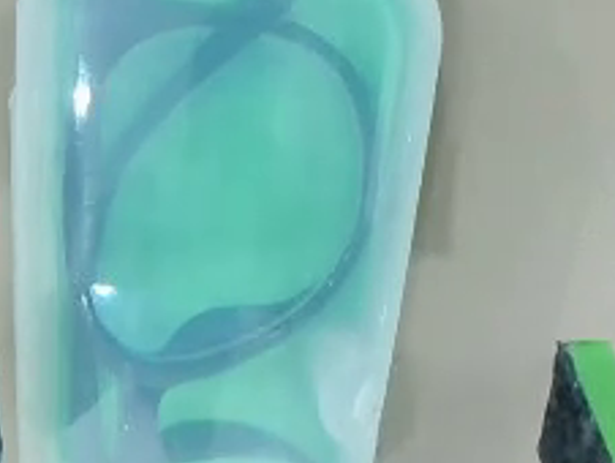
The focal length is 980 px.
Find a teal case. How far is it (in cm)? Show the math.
Pixel: (224, 265)
Edge pixels: (11, 293), (399, 315)
Size in the image = sqrt((399 - 11)^2 + (315 - 293)^2) = 389 px
Actual size ≈ 6.7 cm
Distance = focal length * actual size / size in the image = 980 * 6.7 / 389 = 16.9 cm
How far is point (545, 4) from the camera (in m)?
0.16
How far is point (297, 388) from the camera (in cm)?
16.4
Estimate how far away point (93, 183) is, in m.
0.15
